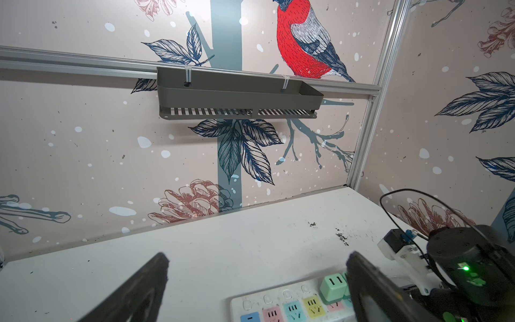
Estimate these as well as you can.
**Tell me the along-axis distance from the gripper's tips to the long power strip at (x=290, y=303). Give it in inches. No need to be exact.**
It's 5 inches.

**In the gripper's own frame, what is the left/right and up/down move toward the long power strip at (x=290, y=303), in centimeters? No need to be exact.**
The gripper should go 7 centimeters right and 31 centimeters down.

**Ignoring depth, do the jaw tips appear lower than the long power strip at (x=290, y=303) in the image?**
No.

